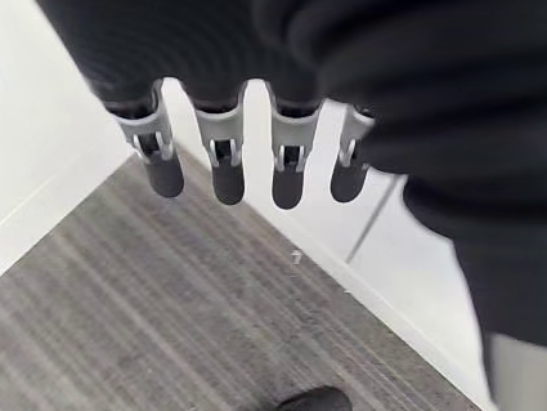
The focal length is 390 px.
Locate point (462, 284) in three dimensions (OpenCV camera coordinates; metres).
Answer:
(0.180, 0.074, 0.360)

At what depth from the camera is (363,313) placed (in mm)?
604

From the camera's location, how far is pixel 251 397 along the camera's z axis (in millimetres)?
560

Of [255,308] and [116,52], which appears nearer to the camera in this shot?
[116,52]

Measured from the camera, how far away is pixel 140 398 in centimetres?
56.4

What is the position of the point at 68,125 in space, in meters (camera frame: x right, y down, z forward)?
(-0.292, -0.112, 0.582)

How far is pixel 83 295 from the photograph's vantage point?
0.614m

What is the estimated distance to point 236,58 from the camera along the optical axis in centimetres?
8.4

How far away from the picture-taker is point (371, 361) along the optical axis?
58.2cm

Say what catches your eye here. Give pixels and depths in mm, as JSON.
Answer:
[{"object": "grey carpet floor", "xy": [64, 352], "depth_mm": 590}]

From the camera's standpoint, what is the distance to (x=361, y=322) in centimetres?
60.1

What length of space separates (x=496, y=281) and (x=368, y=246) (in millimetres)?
423

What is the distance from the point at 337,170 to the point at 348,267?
446 mm

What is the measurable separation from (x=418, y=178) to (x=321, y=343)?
577 millimetres

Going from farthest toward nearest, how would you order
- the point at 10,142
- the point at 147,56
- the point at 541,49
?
the point at 10,142, the point at 147,56, the point at 541,49

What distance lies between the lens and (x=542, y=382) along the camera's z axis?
2.50 inches

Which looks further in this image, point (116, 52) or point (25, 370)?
point (25, 370)

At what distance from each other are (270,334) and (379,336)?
171mm
